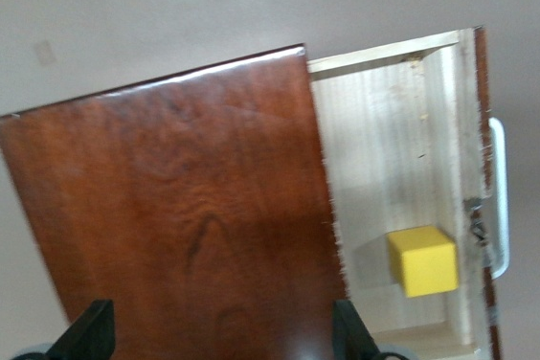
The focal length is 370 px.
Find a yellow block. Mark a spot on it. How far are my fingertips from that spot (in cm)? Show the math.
Where the fingertips would meet: pixel (223, 309), depth ≈ 16.4 cm
Yellow block: pixel (421, 253), depth ≈ 35.1 cm
Ahead = object depth − fingertip depth = 35.1 − 16.4 = 18.7 cm
Right of the fingertips ≈ 17.6 cm
Down from the fingertips ≈ 1.8 cm
Straight-line distance = √(ahead² + right² + down²) = √(18.7² + 17.6² + 1.8²) = 25.7 cm
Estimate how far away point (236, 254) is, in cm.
31.2
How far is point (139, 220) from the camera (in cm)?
30.9
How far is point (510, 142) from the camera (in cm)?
47.4
